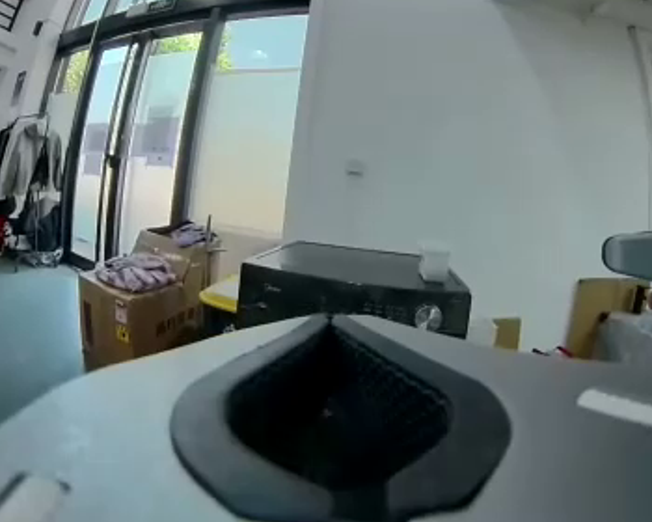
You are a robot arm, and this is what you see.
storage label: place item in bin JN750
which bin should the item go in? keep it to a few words bin JN750
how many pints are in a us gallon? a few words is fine eight pints
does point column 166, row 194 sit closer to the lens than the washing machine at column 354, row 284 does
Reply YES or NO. NO
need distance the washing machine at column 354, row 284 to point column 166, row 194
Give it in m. 2.00
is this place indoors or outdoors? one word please indoors
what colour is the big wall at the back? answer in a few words it's white
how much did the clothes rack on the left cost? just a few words can't tell from the photo
